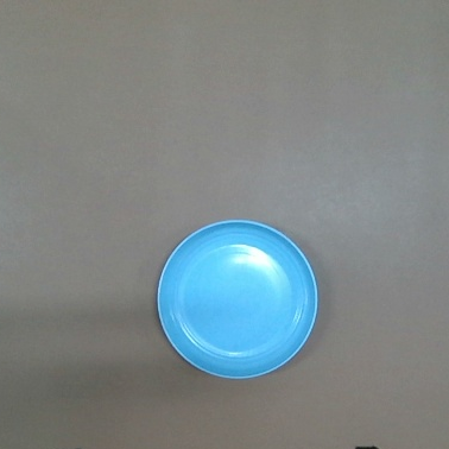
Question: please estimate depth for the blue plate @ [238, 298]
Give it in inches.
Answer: 23.0 in

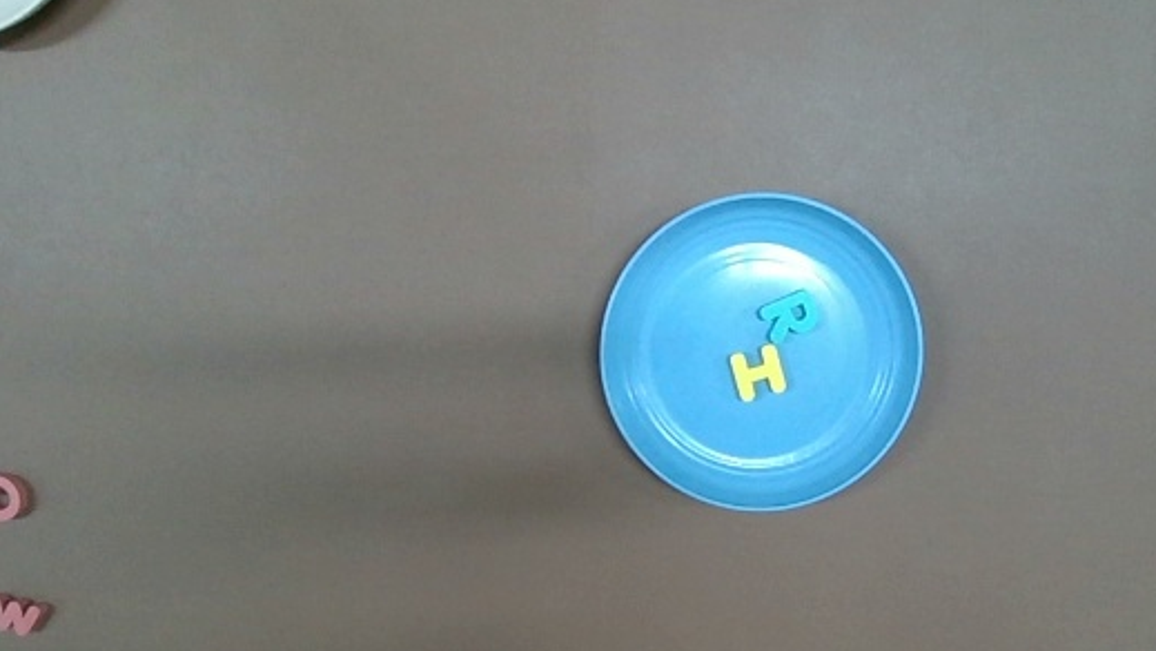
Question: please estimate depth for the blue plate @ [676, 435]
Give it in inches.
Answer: 21.8 in

